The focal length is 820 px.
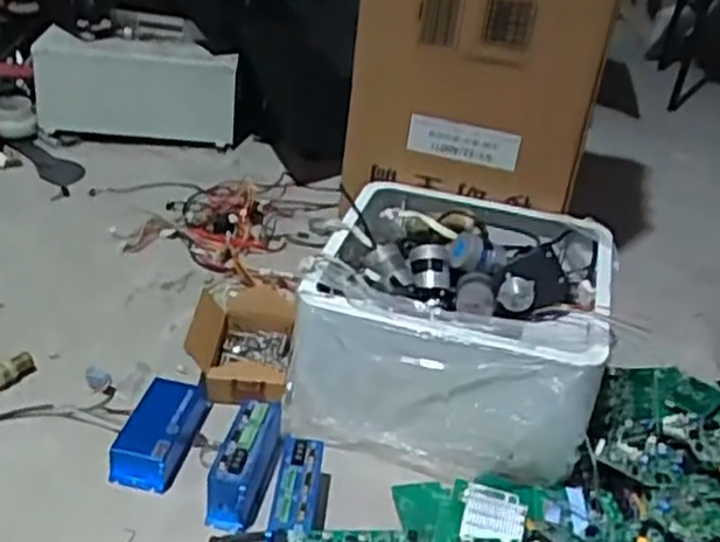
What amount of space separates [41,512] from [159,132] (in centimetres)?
86.1

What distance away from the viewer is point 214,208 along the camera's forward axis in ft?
4.691

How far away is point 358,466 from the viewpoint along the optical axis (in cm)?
108.4

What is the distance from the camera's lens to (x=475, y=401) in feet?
3.321

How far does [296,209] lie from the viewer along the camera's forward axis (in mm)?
1508

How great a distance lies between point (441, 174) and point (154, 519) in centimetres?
64.2

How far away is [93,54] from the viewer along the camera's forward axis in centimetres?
151.8

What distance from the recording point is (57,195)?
1460 millimetres

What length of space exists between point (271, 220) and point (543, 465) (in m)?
0.674

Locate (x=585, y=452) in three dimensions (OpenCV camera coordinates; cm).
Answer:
(27.7, 22.3, 101.7)

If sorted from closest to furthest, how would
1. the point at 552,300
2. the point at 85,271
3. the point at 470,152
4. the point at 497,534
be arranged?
the point at 497,534, the point at 552,300, the point at 470,152, the point at 85,271

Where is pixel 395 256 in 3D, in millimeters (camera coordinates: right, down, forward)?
(45, -19, 1050)

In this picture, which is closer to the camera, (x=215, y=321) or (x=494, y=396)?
(x=494, y=396)

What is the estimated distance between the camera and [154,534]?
36.98 inches

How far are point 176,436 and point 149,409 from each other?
6.3 cm

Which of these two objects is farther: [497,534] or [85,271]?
[85,271]

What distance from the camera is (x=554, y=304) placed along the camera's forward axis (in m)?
1.068

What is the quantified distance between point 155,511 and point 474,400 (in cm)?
40.2

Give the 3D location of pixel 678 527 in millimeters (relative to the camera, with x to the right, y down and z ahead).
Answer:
(357, 287, 927)

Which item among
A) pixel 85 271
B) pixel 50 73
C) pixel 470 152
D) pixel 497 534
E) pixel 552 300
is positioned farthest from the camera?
pixel 50 73

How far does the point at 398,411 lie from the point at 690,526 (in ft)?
1.182

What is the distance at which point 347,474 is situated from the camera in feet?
3.563

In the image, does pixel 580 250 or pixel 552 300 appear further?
pixel 580 250
